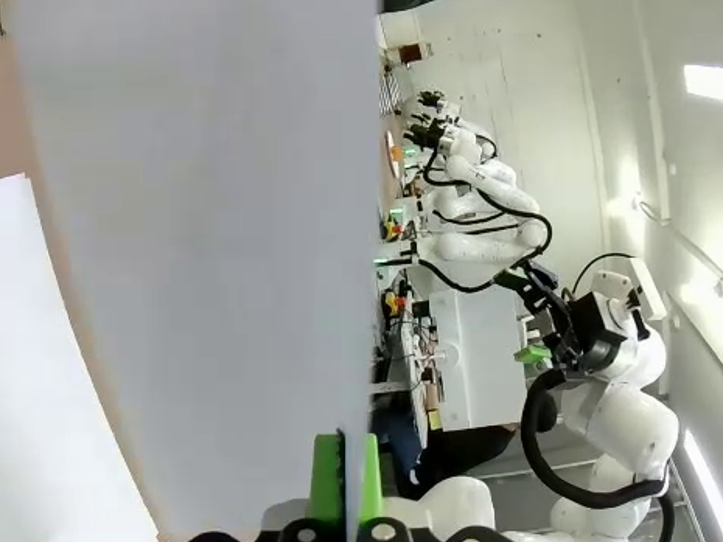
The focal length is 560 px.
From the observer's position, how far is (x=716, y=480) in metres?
3.293

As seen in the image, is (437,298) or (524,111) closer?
(437,298)

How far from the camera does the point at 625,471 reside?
71.7 cm

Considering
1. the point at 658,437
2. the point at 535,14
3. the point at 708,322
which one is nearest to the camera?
the point at 658,437

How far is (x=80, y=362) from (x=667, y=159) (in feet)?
14.172

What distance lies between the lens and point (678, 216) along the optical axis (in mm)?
3725

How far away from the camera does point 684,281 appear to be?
12.244ft

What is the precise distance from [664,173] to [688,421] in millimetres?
1908

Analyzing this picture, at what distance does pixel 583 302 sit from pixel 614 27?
4.488 meters

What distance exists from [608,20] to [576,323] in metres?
4.604

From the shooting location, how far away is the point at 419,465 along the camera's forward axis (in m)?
2.661

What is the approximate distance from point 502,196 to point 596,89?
3.277m

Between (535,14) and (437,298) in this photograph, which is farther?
(535,14)

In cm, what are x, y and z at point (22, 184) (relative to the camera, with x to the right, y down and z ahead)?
(-22.4, -6.2, 32.3)

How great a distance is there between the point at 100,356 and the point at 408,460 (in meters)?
2.455

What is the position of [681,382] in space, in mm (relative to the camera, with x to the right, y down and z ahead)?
(2526, 829, 3850)

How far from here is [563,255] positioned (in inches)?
202.99

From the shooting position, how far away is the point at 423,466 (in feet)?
8.745

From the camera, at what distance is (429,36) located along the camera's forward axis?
4.869m

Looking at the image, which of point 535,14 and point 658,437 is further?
point 535,14

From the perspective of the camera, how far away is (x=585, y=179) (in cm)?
497.6

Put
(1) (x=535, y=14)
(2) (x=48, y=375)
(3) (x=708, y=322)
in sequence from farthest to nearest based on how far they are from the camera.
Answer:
(1) (x=535, y=14) → (3) (x=708, y=322) → (2) (x=48, y=375)

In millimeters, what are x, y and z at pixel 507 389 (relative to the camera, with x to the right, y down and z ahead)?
(632, 499, 2315)
